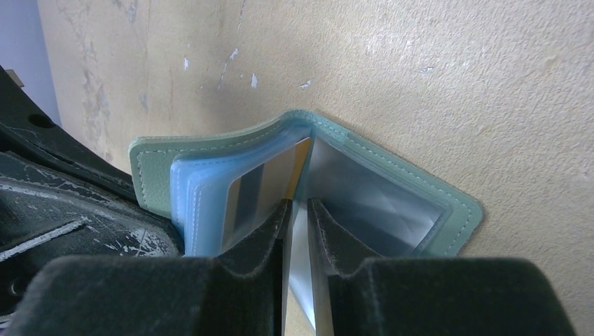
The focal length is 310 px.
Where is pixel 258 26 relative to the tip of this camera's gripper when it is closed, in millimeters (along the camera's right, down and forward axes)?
(-20, -88, 1)

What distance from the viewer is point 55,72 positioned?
0.449 m

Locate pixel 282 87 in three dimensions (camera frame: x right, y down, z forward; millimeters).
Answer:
(-10, -42, 150)

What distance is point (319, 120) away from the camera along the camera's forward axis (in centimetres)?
13.8

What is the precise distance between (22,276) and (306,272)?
0.122 meters

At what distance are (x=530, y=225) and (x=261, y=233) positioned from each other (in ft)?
0.276

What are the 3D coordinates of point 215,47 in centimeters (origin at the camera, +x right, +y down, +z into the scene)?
(-5.1, -7.4, 17.8)

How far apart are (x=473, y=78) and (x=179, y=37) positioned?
0.183 m

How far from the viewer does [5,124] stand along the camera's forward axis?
0.112 metres

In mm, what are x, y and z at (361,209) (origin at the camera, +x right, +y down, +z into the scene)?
(25, 16, 133)

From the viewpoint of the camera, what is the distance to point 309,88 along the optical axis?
0.456 ft

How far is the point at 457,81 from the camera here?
0.321ft

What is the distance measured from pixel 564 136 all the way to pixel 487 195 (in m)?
0.027

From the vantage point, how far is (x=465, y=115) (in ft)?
0.324

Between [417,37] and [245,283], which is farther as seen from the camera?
[417,37]

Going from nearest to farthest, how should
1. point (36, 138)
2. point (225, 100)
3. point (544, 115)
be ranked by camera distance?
1. point (544, 115)
2. point (36, 138)
3. point (225, 100)

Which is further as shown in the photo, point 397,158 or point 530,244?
point 397,158

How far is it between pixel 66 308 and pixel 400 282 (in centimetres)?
3.5

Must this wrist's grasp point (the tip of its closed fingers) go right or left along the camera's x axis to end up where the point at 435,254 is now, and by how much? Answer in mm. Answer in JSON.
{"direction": "right", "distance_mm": 52}

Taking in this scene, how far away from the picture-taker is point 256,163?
0.373ft

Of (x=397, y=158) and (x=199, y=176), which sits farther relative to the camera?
(x=397, y=158)

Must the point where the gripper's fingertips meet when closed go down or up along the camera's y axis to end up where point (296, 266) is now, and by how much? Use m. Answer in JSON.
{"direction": "down", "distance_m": 0.036}

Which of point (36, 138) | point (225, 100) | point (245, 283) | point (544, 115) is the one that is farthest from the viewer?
point (225, 100)

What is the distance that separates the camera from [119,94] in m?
0.297

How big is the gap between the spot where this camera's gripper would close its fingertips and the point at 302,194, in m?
0.006

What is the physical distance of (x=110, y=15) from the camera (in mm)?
268
